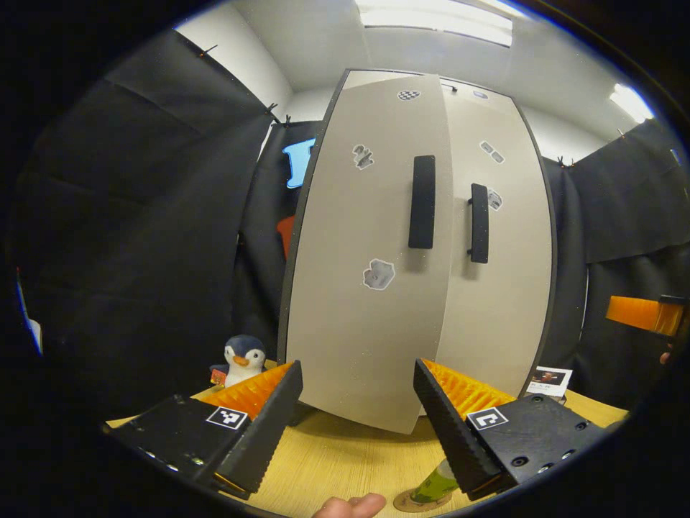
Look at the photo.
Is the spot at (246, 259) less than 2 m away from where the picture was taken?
Yep
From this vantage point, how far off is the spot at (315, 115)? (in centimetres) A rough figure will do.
I'd say 115 cm.
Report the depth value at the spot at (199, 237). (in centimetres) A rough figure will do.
68 cm, roughly.
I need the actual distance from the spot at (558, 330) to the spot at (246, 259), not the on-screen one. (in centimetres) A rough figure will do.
Around 134 cm.
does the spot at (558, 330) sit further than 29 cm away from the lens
Yep
